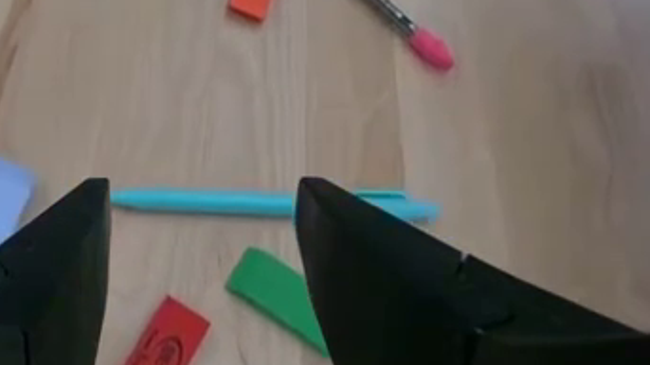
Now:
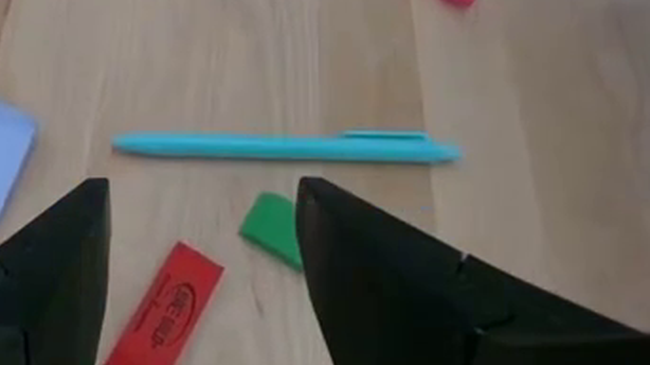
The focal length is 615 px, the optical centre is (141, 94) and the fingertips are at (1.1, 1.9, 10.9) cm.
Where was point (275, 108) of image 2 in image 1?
[263, 165]
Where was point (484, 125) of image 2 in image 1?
[461, 185]
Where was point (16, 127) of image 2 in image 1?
[14, 180]
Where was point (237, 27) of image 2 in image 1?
[228, 85]
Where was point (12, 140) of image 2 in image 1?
[10, 192]
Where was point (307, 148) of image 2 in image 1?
[292, 205]
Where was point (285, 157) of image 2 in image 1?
[271, 214]
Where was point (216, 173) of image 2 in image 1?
[205, 228]
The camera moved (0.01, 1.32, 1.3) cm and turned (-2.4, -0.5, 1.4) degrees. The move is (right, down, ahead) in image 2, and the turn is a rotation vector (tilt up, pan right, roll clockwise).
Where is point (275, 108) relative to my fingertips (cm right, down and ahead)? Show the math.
In image 1: (263, 165)
Lens distortion: small
Corrected for the turn = (263, 165) rotated by (2.4, 0.5, -1.4) degrees = (269, 136)
Shift in y = 136 - 108 = 28 px
Pixels from centre = 136 - 94 = 42 px
Depth = (focal length * move down - pixels from centre * move ahead) / shift = (615 * 1.32 - 42 * 1.3) / 28 = (811.8 - 54.6) / 28 = 757.2 / 28 = 27.0 cm
Right of the camera = (x - centre x) * depth / focal length = (275 - 141) * 27.0 / 615 = 5.9 cm
Down from the camera = (y - centre y) * depth / focal length = (108 - 94) * 27.0 / 615 = 0.6 cm
Offset = (right, down, depth) - fingertips = (5.9, 0.6, 27.0) - (1.1, 1.9, 10.9) = (4.8, -1.3, 16.1) cm
Between the fingers? no
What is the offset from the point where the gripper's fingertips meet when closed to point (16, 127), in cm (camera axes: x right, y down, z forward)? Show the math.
In image 1: (14, 180)
Lens distortion: small
Corrected for the turn = (14, 180) rotated by (2.4, 0.5, -1.4) degrees = (22, 157)
Shift in y = 157 - 127 = 30 px
Pixels from centre = 157 - 94 = 63 px
Depth = (focal length * move down - pixels from centre * move ahead) / shift = (615 * 1.32 - 63 * 1.3) / 30 = (811.8 - 81.9) / 30 = 729.9 / 30 = 24.3 cm
Right of the camera = (x - centre x) * depth / focal length = (16 - 141) * 24.3 / 615 = -4.9 cm
Down from the camera = (y - centre y) * depth / focal length = (127 - 94) * 24.3 / 615 = 1.3 cm
Offset = (right, down, depth) - fingertips = (-4.9, 1.3, 24.3) - (1.1, 1.9, 10.9) = (-6.0, -0.6, 13.4) cm
Between the fingers? no
